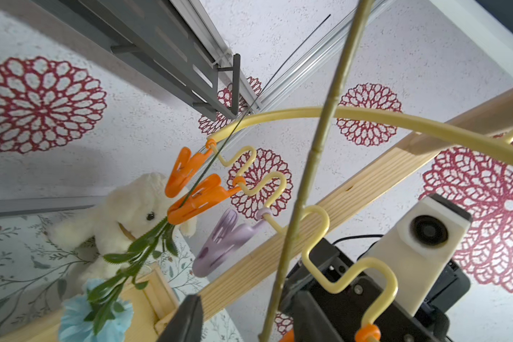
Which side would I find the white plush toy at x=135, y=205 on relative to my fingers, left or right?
left

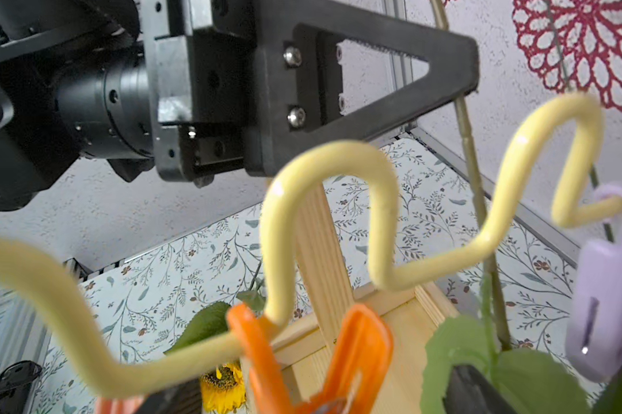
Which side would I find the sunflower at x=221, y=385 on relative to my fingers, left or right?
left

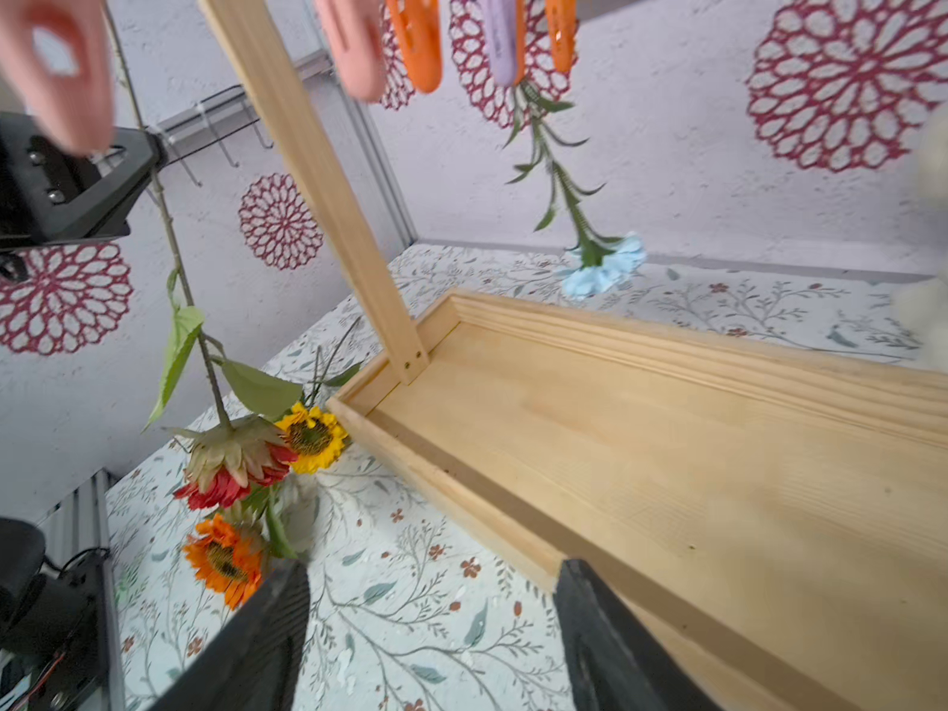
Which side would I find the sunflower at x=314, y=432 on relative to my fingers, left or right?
left

